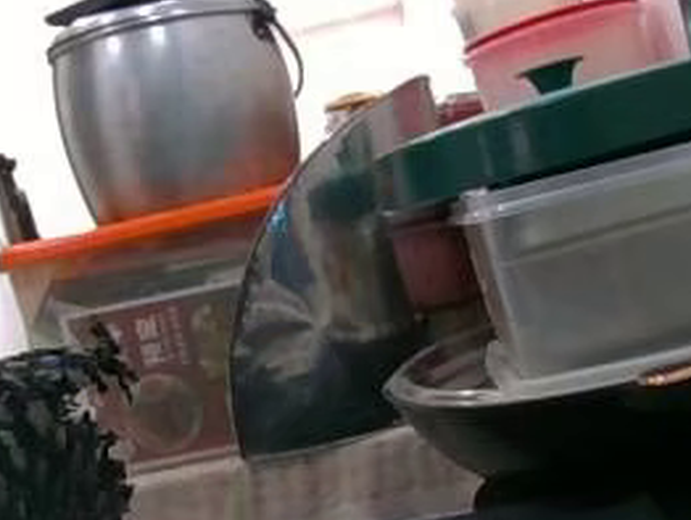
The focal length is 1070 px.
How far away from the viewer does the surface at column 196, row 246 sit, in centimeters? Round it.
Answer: 114
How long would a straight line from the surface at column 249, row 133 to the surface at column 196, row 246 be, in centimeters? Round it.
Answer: 15
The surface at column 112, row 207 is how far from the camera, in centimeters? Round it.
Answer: 121
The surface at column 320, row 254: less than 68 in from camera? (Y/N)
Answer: Y
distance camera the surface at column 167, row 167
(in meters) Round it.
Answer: 1.18
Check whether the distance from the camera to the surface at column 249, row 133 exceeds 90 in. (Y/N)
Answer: N
